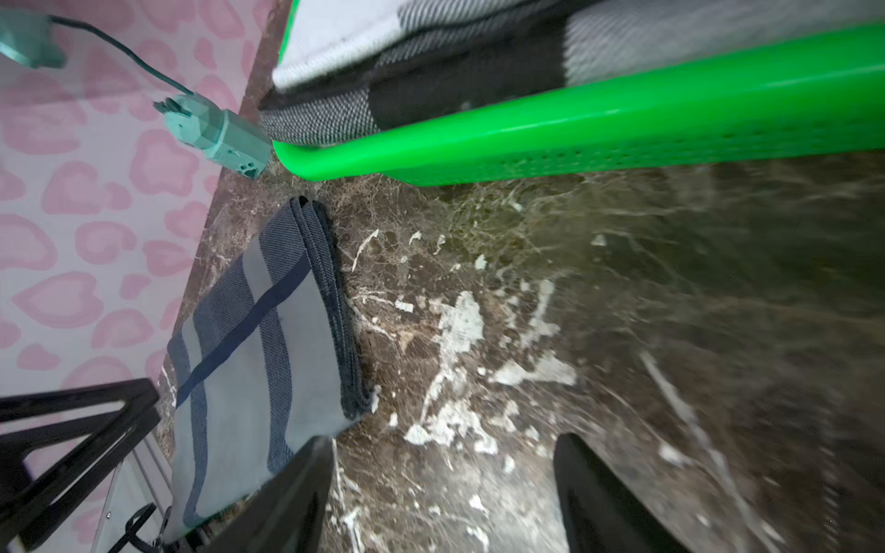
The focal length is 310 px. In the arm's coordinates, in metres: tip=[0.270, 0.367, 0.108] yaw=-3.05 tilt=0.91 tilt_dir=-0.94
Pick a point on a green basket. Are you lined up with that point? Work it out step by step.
Green basket: at (791, 98)
Where the gripper would land if lowered vertically: (536, 419)
Gap right in the picture ≈ 0.090 m
Gap up in the picture ≈ 0.076 m
Picture right, in the arm's axes = (cos(yaw), sin(yaw)) = (cos(-3.05), sin(-3.05)) = (-0.996, -0.091)
Picture up, in the arm's axes = (-sin(yaw), cos(yaw)) = (0.091, -0.996)
Move = gap right × picture right + gap up × picture up = 0.090 × (-0.996, -0.091) + 0.076 × (0.091, -0.996) = (-0.083, -0.084) m
Target = tip + move = (0.270, 0.367) + (-0.083, -0.084) = (0.187, 0.283) m
Length of the move = √((-0.083)² + (-0.084)²) = 0.118 m
Lined up (within 0.02 m)? 0.118 ≥ 0.02, so no
